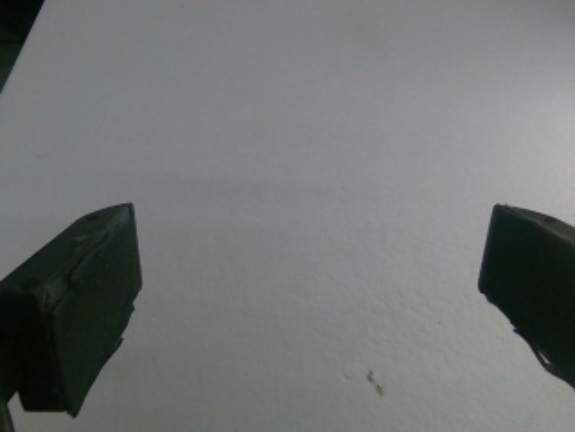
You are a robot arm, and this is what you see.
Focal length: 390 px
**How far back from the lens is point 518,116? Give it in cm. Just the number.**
25.6

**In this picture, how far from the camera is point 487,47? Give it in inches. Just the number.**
12.0

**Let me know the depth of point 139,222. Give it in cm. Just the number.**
15.6

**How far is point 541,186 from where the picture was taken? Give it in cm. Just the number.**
21.9

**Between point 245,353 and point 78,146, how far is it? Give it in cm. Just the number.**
12.0

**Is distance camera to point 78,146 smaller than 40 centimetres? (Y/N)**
Y

